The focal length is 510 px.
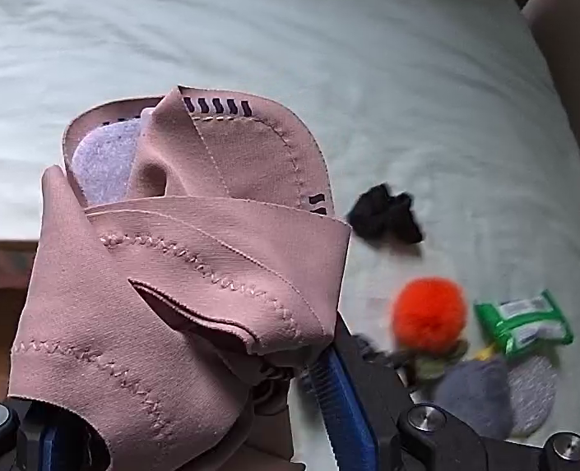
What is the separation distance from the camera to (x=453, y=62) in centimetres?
62.2

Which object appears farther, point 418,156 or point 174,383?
point 418,156

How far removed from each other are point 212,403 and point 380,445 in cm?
3.0

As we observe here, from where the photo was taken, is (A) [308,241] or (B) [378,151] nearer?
(A) [308,241]

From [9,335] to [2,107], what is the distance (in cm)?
22.0

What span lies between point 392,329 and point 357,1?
0.409 meters

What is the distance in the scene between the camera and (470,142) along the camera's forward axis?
581mm

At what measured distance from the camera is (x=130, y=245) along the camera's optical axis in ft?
0.280

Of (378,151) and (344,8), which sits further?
(344,8)

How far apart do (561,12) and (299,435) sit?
0.882m

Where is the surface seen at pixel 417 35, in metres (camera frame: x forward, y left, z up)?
(0.617, -0.175, 0.257)

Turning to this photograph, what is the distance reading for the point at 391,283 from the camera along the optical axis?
481mm

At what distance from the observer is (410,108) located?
57.0 cm

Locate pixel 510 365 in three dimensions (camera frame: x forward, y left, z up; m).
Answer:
(0.479, -0.231, -0.135)

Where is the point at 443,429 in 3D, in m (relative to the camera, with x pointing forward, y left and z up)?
(0.079, -0.027, -0.033)

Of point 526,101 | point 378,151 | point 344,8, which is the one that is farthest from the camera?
point 526,101

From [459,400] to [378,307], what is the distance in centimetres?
11.8

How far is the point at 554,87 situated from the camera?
26.78 inches

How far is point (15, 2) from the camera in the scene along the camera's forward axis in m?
0.453

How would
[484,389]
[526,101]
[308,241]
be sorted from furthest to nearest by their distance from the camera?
[526,101], [484,389], [308,241]

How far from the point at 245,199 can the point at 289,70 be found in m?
0.464

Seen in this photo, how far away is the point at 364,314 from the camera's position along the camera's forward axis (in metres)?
0.461

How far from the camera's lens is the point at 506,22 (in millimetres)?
681
